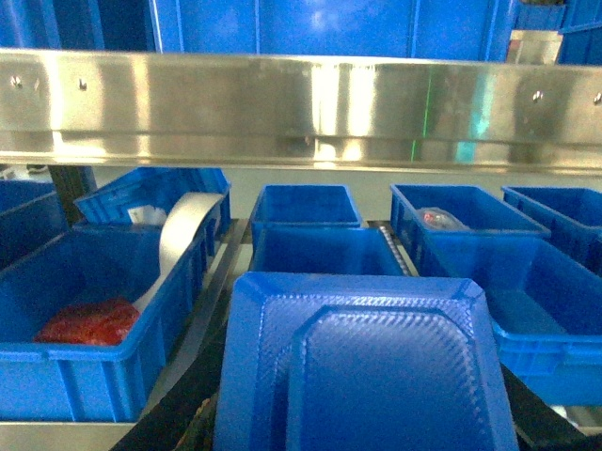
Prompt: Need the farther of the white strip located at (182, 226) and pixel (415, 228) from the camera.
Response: pixel (415, 228)

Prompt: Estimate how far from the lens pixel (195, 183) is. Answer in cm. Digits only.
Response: 106.8

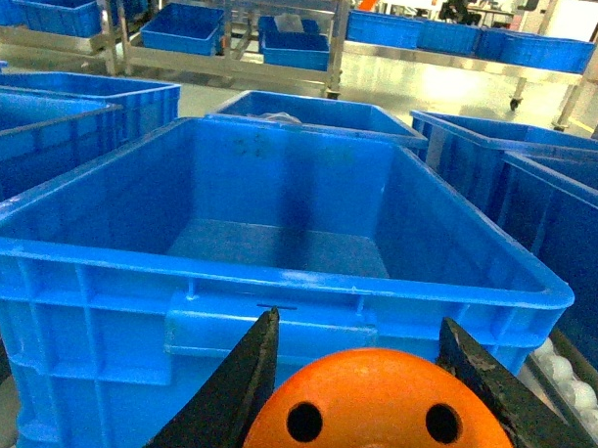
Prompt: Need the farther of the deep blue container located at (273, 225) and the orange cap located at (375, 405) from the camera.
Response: deep blue container

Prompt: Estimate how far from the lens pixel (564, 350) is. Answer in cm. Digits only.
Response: 46.8

